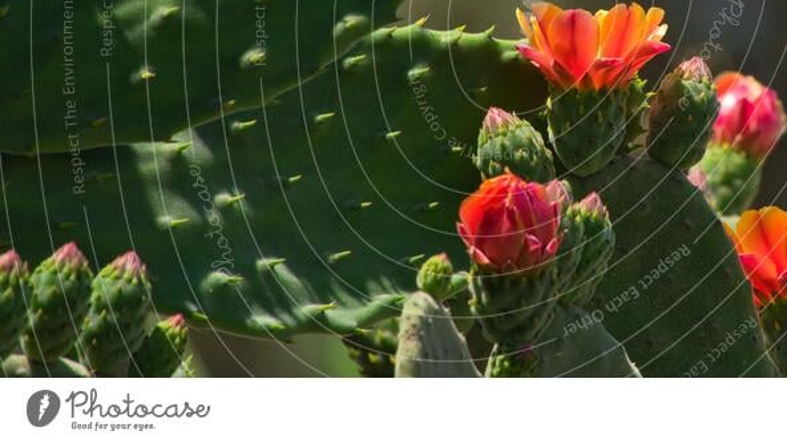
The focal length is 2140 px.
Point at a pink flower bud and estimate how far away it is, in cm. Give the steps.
Pixel: (509, 225)
Opposite edges: (457, 224), (557, 226)
Apparent span = √((557 − 457)² + (226 − 224)²) = 100 px
True span ≈ 4.2 cm
Distance = focal length × true span ÷ apparent span = 2140 × 4.2 ÷ 100 = 89.9 cm
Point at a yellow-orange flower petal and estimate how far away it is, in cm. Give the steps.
Pixel: (592, 43)
Opposite edges: (517, 45), (665, 43)
Apparent span = √((665 − 517)² + (45 − 43)²) = 148 px
True span ≈ 7.2 cm
Distance = focal length × true span ÷ apparent span = 2140 × 7.2 ÷ 148 = 104.1 cm
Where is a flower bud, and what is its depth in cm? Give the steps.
Pixel: (57, 303)
Opposite edges: (41, 361), (73, 242)
Apparent span = √((73 − 41)² + (361 − 242)²) = 123 px
True span ≈ 5.2 cm
Distance = focal length × true span ÷ apparent span = 2140 × 5.2 ÷ 123 = 90.5 cm
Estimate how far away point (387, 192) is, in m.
1.075
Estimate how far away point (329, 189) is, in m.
1.068
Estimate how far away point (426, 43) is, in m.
1.071
